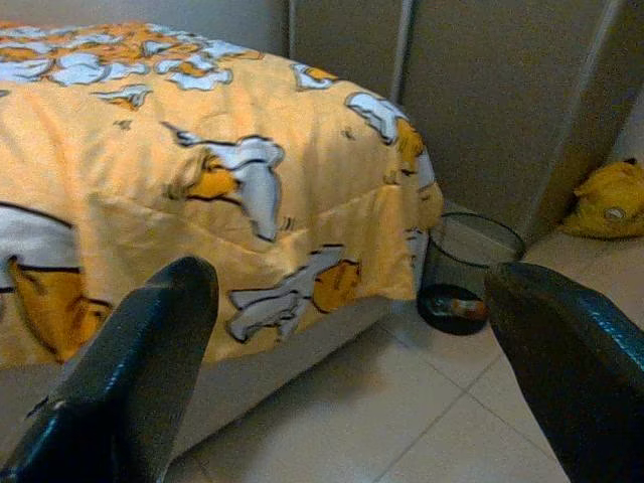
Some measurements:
1. What depth does the camera see pixel 168,109 at? Measure in centimeters. Number only.
58.7
2. For this image, determine the depth of pixel 560,356. Measure in centimeters. Number only.
7.4
3. Pixel 379,353 is how far from the camera? Measure in centimeters. Number only.
98.0
